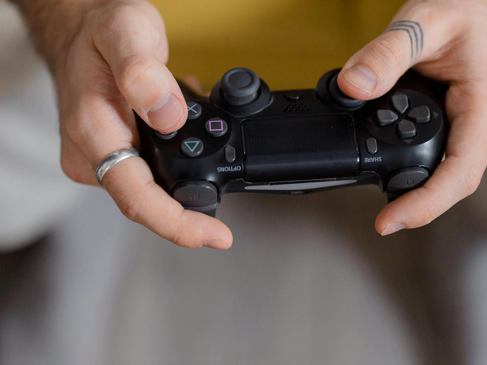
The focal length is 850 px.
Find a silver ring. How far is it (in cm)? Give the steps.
Position in the image: (114, 161)
Opposite edges: (96, 174), (133, 147)
Span in pixels = sqrt((133 - 96)^2 + (174 - 147)^2) = 46 px
Real span ≈ 2.2 cm
Depth = focal length * real span / span in pixels = 850 * 2.2 / 46 = 40.7 cm
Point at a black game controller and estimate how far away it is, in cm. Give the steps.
Position in the image: (297, 139)
Opposite edges: (141, 153), (446, 126)
Span in pixels = sqrt((446 - 141)^2 + (153 - 126)^2) = 306 px
Real span ≈ 15.2 cm
Depth = focal length * real span / span in pixels = 850 * 15.2 / 306 = 42.2 cm
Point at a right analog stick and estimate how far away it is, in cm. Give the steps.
Position in the image: (240, 86)
Opposite edges: (220, 90), (260, 82)
Span in pixels = sqrt((260 - 220)^2 + (90 - 82)^2) = 41 px
Real span ≈ 2.1 cm
Depth = focal length * real span / span in pixels = 850 * 2.1 / 41 = 43.5 cm
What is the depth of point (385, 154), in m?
0.418
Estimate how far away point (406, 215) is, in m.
0.417
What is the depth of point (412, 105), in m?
0.434
